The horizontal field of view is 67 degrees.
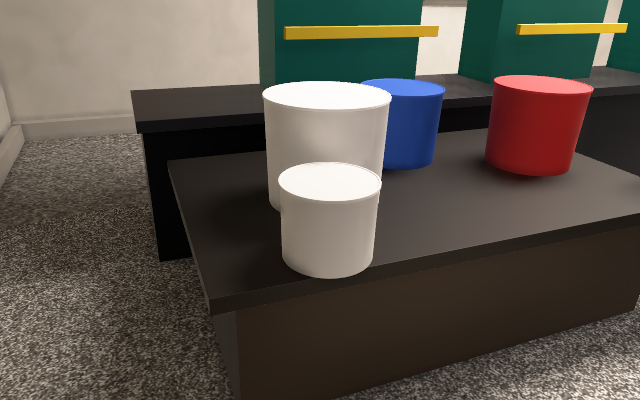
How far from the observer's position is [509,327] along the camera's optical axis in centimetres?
168.6

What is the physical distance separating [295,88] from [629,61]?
2767 millimetres

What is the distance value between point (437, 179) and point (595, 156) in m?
1.705

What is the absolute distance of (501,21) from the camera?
259.0 cm

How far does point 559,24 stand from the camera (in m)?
2.540

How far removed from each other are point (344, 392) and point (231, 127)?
3.816 feet

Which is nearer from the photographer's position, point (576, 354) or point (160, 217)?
point (576, 354)

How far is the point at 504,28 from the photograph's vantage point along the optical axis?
8.577 ft

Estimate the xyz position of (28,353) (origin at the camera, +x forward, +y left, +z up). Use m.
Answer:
(1.654, 0.997, -0.525)

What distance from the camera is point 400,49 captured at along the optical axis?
7.996 feet

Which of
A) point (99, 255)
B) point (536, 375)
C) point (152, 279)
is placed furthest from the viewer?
point (99, 255)

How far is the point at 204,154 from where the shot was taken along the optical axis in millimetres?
2074

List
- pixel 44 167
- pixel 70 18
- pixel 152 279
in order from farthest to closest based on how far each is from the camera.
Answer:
pixel 70 18 > pixel 44 167 > pixel 152 279

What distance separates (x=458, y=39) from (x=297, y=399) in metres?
4.358

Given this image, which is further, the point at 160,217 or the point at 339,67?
the point at 339,67

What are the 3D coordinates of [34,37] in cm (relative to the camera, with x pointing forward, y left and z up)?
(357.4, 210.9, 120.1)

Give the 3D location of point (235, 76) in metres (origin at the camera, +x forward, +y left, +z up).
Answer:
(4.223, 0.738, 1.078)

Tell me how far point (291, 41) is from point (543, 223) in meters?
1.350

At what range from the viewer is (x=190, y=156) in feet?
6.741

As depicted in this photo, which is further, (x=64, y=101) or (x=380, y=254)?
(x=64, y=101)

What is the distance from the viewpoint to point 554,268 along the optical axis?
1648mm

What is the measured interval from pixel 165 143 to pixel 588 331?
1.812m

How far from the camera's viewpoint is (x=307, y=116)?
135.8 cm
